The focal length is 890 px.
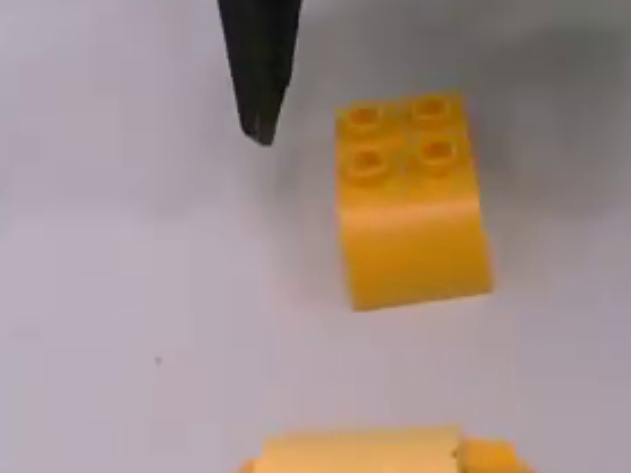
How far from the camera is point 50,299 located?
227 mm

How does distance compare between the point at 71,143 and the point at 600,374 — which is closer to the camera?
the point at 600,374

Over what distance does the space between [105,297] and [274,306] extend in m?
0.044

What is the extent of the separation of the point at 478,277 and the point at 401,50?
0.324 ft

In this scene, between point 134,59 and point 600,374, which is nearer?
point 600,374

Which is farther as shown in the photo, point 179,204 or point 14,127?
point 14,127

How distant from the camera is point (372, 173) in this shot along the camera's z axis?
198 mm

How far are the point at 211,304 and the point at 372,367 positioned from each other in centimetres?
4.5

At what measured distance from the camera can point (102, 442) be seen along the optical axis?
194mm

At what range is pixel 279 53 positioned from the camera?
217mm

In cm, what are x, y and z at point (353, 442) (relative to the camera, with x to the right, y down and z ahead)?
(0.6, 3.3, 13.9)

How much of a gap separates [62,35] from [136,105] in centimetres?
5.5

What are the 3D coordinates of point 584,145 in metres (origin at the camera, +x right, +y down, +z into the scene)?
(0.070, -0.024, 0.226)

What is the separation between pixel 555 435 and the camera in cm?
17.1

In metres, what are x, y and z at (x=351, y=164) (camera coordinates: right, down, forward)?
(0.009, -0.016, 0.202)

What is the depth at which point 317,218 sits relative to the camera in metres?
0.228

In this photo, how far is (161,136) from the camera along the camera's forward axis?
264mm

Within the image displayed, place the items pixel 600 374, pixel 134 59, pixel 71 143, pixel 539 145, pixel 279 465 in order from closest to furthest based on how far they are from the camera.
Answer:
pixel 279 465
pixel 600 374
pixel 539 145
pixel 71 143
pixel 134 59

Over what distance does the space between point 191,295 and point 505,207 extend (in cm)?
8.0

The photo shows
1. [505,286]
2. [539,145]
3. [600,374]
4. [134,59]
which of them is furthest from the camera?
[134,59]

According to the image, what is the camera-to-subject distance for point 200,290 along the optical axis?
0.717 feet

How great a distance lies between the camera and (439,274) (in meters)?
0.197

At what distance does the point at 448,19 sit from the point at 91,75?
114mm
